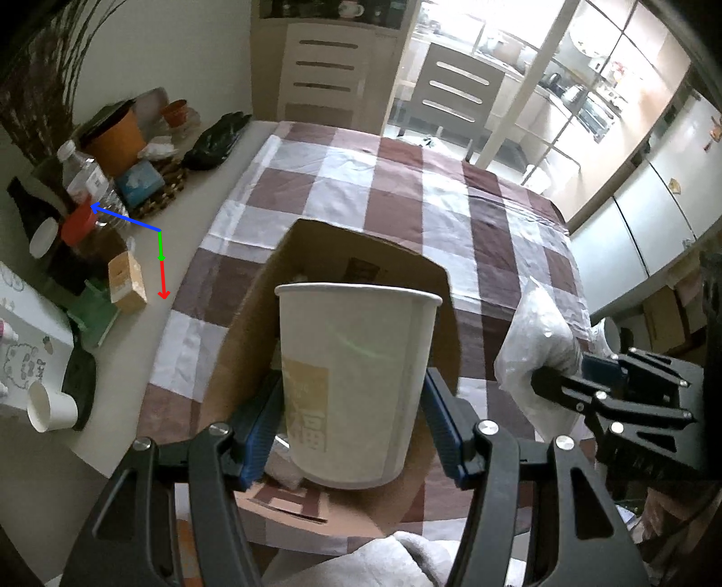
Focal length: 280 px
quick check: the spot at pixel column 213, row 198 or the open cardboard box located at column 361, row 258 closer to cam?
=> Looks like the open cardboard box located at column 361, row 258.
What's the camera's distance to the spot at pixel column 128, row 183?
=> 14 inches.
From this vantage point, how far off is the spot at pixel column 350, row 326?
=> 3 inches from the camera.
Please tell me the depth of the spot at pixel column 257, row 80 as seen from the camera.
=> Looks like 36 inches.
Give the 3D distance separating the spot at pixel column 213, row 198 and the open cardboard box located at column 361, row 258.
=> Around 13 inches, point to point.
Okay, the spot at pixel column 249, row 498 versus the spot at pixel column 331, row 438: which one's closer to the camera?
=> The spot at pixel column 331, row 438, it seems.
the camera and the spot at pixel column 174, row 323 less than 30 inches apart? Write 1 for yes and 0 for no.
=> 1
